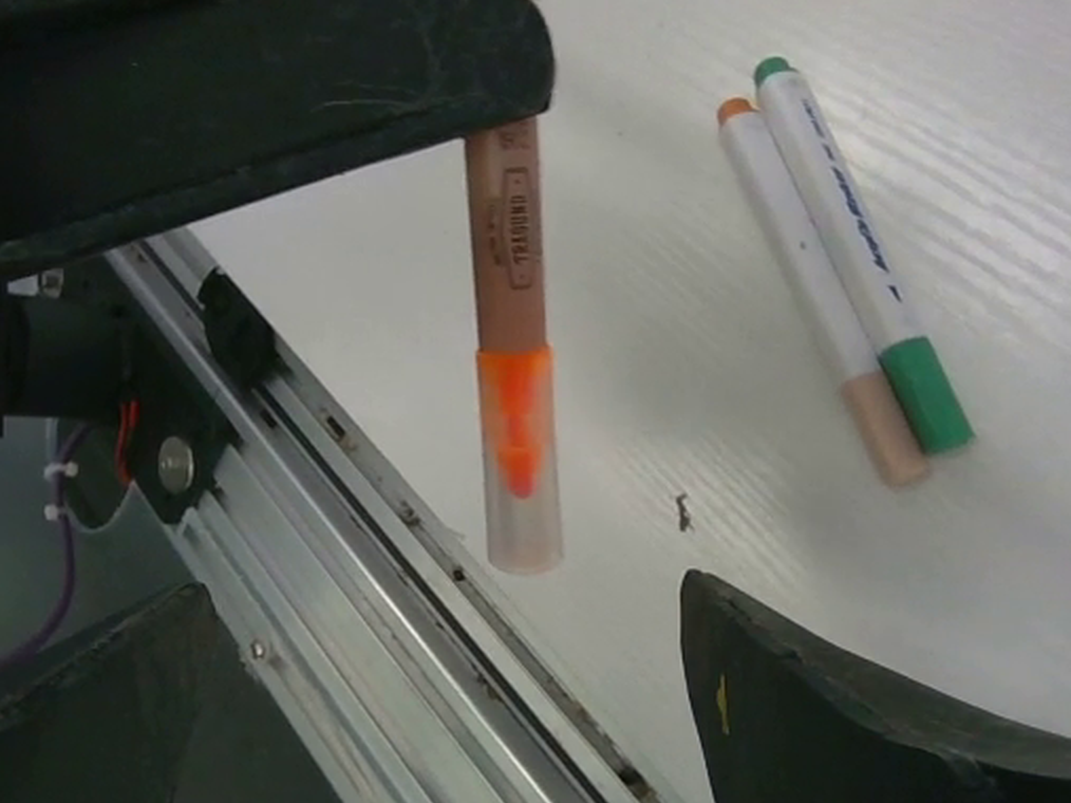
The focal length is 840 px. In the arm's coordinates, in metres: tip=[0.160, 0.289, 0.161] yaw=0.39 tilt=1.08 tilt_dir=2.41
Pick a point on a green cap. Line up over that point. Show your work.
Green cap: at (913, 366)
Going straight down, the gripper lands at: (734, 564)
Offset right in the picture ≈ 0.053 m
Offset up in the picture ≈ 0.053 m
Picture right, in the arm's axes = (cos(yaw), sin(yaw)) = (cos(0.39), sin(0.39)) = (0.925, 0.380)
Picture up, in the arm's axes = (-sin(yaw), cos(yaw)) = (-0.380, 0.925)
Move = offset right × picture right + offset up × picture up = 0.053 × (0.925, 0.380) + 0.053 × (-0.380, 0.925) = (0.029, 0.069) m
Target = tip + move = (0.160, 0.289) + (0.029, 0.069) = (0.189, 0.358) m
Length of the move = √(0.029² + 0.069²) = 0.075 m
Lined up already (within 0.02 m)? 0.075 ≥ 0.02, so no
